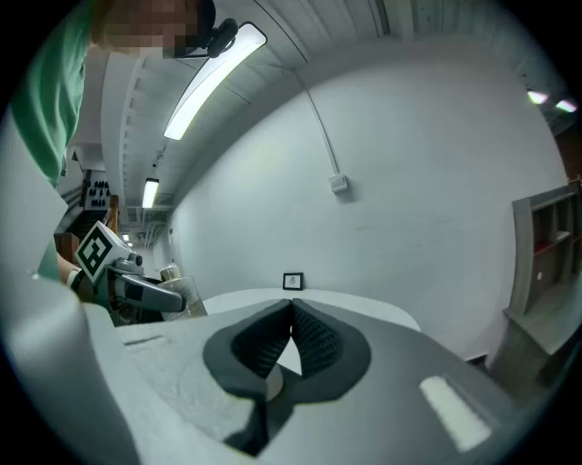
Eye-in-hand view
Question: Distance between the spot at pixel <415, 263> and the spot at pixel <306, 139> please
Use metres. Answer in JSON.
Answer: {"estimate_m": 0.99}

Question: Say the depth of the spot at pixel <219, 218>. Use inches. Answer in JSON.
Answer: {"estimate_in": 52}

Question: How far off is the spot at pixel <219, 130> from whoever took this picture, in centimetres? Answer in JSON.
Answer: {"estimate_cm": 139}

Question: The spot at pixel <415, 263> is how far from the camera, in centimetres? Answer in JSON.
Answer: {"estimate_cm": 54}

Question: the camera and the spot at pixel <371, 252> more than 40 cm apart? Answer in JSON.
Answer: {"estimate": true}

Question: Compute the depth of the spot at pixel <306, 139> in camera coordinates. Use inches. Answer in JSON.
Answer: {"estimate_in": 32}

